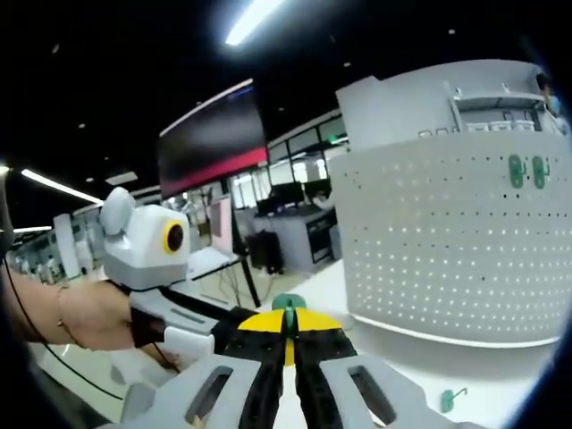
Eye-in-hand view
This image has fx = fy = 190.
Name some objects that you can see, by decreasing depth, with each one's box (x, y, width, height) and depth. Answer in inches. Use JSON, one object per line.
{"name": "black computer monitor", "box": [304, 179, 28, 21], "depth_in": 153.6}
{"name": "black computer monitor", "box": [271, 181, 33, 25], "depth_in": 124.7}
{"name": "black computer monitor", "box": [257, 197, 21, 19], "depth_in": 118.7}
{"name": "white desk", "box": [188, 247, 52, 34], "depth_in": 29.3}
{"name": "large black display screen", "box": [158, 82, 109, 116], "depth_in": 24.0}

